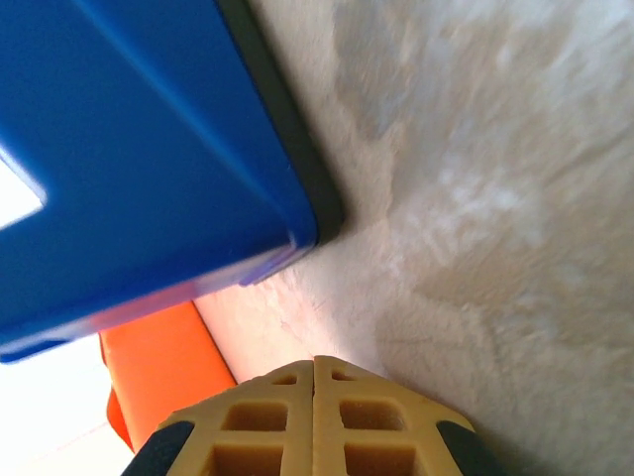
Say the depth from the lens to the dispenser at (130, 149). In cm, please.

6.0 cm

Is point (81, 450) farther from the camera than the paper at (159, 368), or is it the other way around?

point (81, 450)

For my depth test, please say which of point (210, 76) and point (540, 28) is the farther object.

point (210, 76)

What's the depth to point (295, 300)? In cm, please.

11.4 cm

